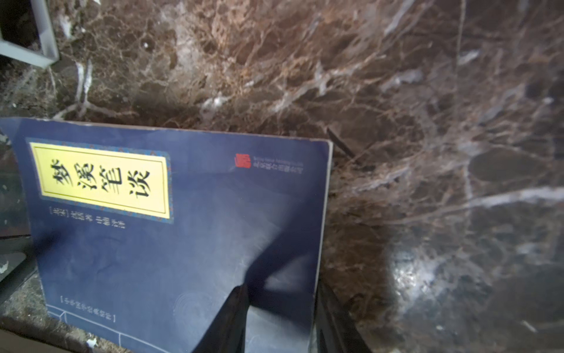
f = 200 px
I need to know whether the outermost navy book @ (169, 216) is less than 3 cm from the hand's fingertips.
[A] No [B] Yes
[A] No
